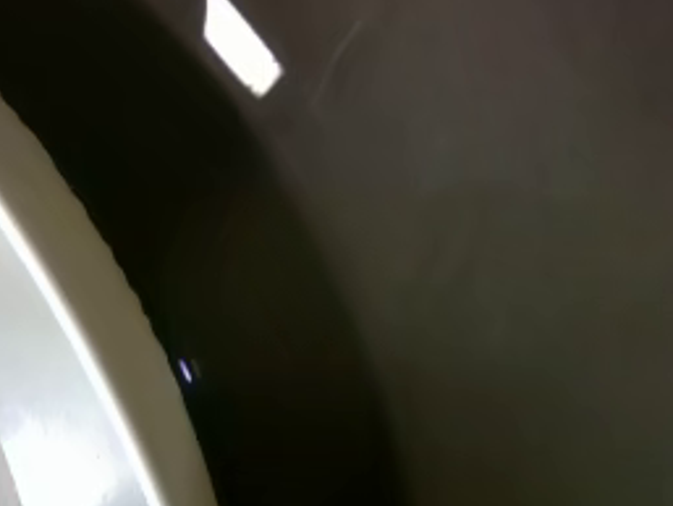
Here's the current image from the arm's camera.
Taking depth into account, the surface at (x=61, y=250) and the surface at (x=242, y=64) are 3 centimeters apart.
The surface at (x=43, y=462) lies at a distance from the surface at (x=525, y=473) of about 6 centimeters.
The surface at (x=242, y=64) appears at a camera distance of 8 centimeters.
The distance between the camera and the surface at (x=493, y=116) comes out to 7 centimeters.
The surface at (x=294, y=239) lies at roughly 8 centimeters from the camera.
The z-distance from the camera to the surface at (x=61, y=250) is 9 centimeters.
